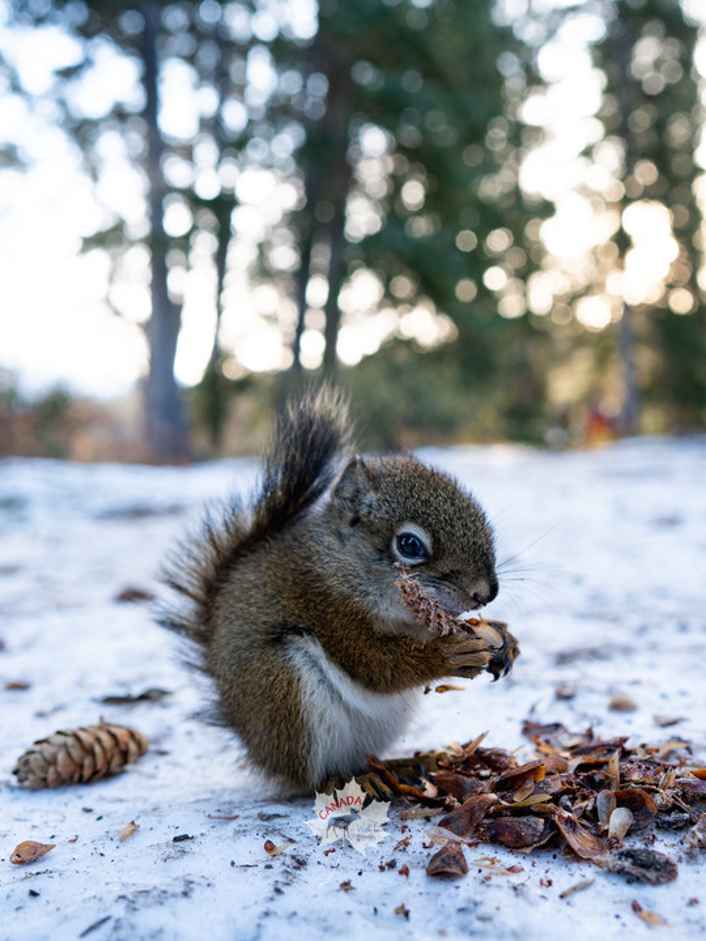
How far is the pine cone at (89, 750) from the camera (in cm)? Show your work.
Opposite edges: (13, 773), (145, 738)
Actual span ≈ 4.2 cm
Apparent span = √((145 - 13)² + (773 - 738)²) = 137 px
Focal length ≈ 1190 px
Depth = focal length · actual span / apparent span = 1190 · 4.2 / 137 = 36.5 cm
